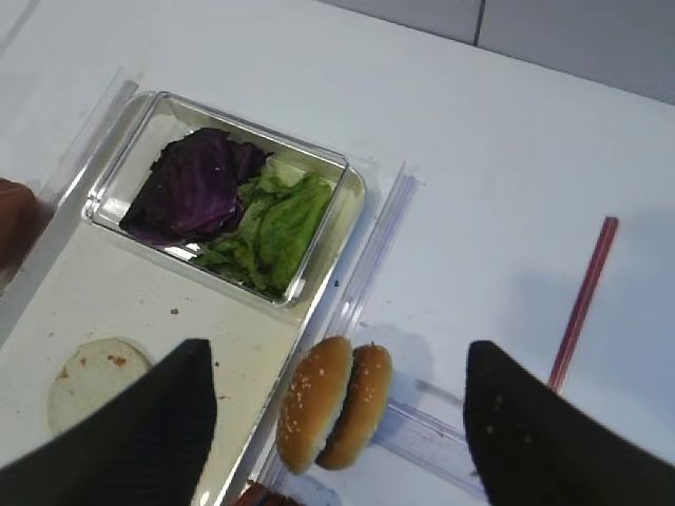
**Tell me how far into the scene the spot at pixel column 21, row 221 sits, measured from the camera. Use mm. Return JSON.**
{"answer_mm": 465}

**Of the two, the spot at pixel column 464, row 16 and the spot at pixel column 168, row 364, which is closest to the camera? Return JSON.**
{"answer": "spot at pixel column 168, row 364"}

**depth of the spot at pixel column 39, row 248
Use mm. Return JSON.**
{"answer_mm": 474}

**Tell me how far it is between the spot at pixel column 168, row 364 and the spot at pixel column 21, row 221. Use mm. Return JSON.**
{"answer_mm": 442}

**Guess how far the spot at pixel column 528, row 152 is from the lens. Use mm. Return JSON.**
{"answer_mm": 461}

